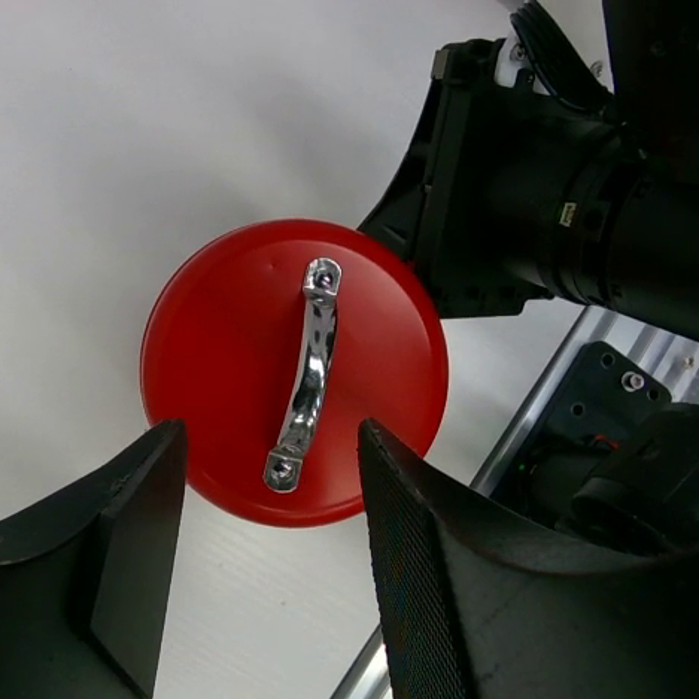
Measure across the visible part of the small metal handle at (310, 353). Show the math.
Physical size ≈ 7.6 cm
Opposite edges: (282, 492), (330, 259)
Size in the image = √((330 - 282)² + (492 - 259)²) = 238 px
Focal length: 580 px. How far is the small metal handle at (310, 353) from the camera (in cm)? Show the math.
Distance from the camera = focal length × physical size / size in the image = 580 × 7.6 / 238 = 18.5 cm
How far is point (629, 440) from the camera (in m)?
0.28
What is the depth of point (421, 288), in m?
0.20
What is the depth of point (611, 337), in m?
0.39
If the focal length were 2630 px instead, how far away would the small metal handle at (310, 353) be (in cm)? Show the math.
Distance from the camera = focal length × physical size / size in the image = 2630 × 7.6 / 238 = 84.0 cm
